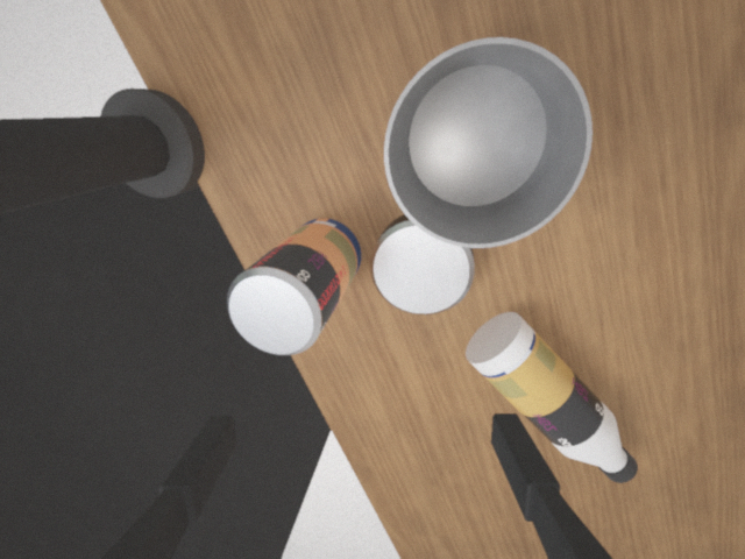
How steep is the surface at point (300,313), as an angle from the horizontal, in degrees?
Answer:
0
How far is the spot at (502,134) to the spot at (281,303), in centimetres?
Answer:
20
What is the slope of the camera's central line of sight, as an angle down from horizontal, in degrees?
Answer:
63
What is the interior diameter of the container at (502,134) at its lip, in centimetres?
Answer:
10
